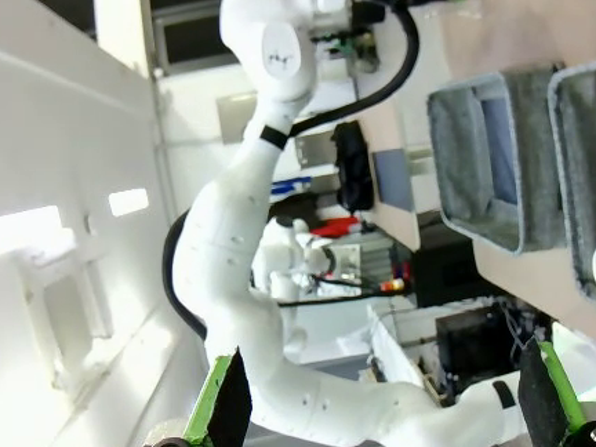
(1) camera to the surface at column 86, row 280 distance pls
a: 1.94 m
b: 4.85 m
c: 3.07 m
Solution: c
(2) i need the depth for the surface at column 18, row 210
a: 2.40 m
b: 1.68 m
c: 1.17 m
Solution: a
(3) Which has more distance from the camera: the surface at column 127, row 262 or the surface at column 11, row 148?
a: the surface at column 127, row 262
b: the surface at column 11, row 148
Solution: a
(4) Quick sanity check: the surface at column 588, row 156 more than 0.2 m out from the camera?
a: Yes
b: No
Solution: a
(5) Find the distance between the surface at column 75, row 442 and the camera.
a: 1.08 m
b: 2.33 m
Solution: b
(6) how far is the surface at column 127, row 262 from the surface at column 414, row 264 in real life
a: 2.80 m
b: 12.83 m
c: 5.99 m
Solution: a
